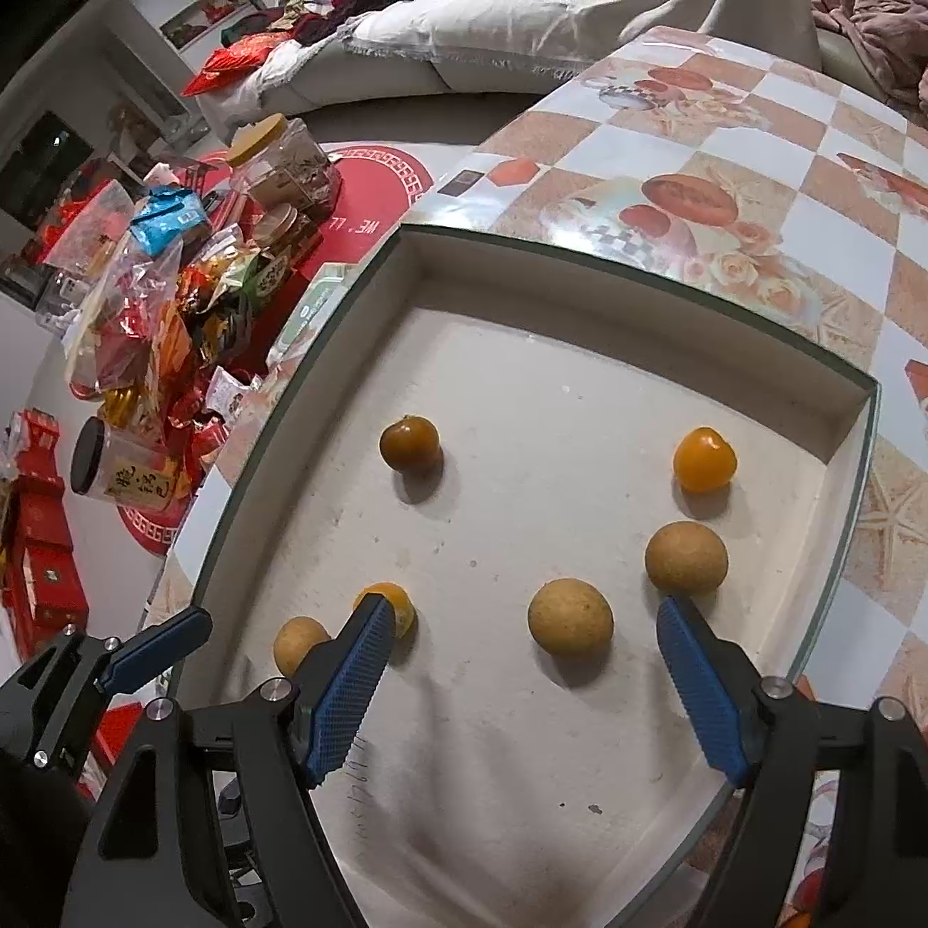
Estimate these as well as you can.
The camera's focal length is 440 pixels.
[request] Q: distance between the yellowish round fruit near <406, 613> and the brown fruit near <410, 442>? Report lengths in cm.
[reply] 6.1 cm
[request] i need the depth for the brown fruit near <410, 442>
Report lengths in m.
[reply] 0.154 m
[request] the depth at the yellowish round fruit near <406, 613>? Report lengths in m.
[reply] 0.148 m
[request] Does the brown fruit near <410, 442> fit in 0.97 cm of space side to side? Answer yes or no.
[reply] no
